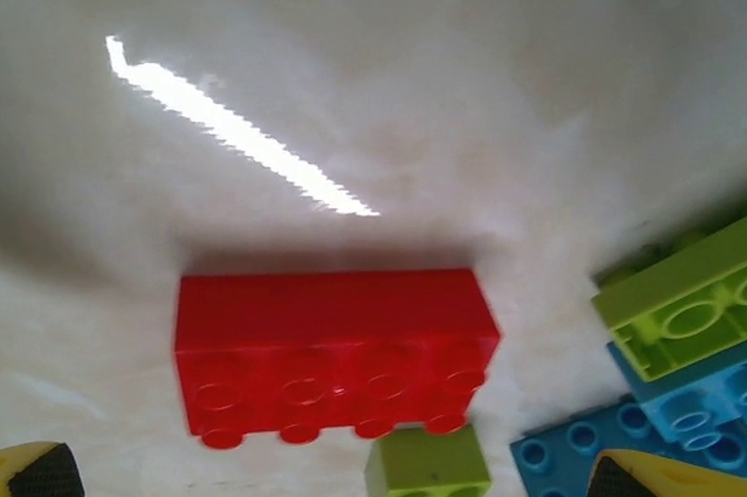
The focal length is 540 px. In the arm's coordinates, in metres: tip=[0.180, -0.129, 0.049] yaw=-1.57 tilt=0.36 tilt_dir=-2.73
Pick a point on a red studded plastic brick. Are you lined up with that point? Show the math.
Red studded plastic brick: pixel (295, 356)
Spot straight below the gripper: (317, 387)
Error right in the picture: about -0.004 m
Error up in the picture: about 0.007 m
Picture right, in the arm's axes = (cos(yaw), sin(yaw)) = (cos(-1.57), sin(-1.57)) = (0.001, -1.000)
Picture up, in the arm's axes = (-sin(yaw), cos(yaw)) = (1.000, 0.001)
Move = error right * picture right + error up * picture up = -0.004 * (0.001, -1.000) + 0.007 * (1.000, 0.001) = (0.007, 0.004) m
Goal = tip + move = (0.180, -0.129) + (0.007, 0.004) = (0.187, -0.125) m
Length of the move = sqrt(0.007^2 + 0.004^2) = 0.008 m
Lined up (within 0.02 m)? 0.008 < 0.02, so yes
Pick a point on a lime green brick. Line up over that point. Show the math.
Lime green brick: pixel (672, 312)
Spot straight below the gripper: (317, 387)
Error right in the picture: about 0.080 m
Error up in the picture: about 0.001 m
Picture right, in the arm's axes = (cos(yaw), sin(yaw)) = (cos(-1.57), sin(-1.57)) = (0.001, -1.000)
Picture up, in the arm's axes = (-sin(yaw), cos(yaw)) = (1.000, 0.001)
Move = error right * picture right + error up * picture up = 0.080 * (0.001, -1.000) + 0.001 * (1.000, 0.001) = (0.001, -0.080) m
Goal = tip + move = (0.180, -0.129) + (0.001, -0.080) = (0.181, -0.209) m
Length of the move = sqrt(0.001^2 + (-0.080)^2) = 0.080 m
Already lined up (within 0.02 m)? 0.080 >= 0.02, so no
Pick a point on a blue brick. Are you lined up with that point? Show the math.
Blue brick: pixel (557, 456)
Spot straight below the gripper: (317, 387)
Error right in the picture: about 0.077 m
Error up in the picture: about -0.072 m
Picture right, in the arm's axes = (cos(yaw), sin(yaw)) = (cos(-1.57), sin(-1.57)) = (0.001, -1.000)
Picture up, in the arm's axes = (-sin(yaw), cos(yaw)) = (1.000, 0.001)
Move = error right * picture right + error up * picture up = 0.077 * (0.001, -1.000) + (-0.072) * (1.000, 0.001) = (-0.072, -0.077) m
Goal = tip + move = (0.180, -0.129) + (-0.072, -0.077) = (0.108, -0.206) m
Length of the move = sqrt((-0.072)^2 + (-0.077)^2) = 0.105 m
Lined up (within 0.02 m)? 0.105 >= 0.02, so no
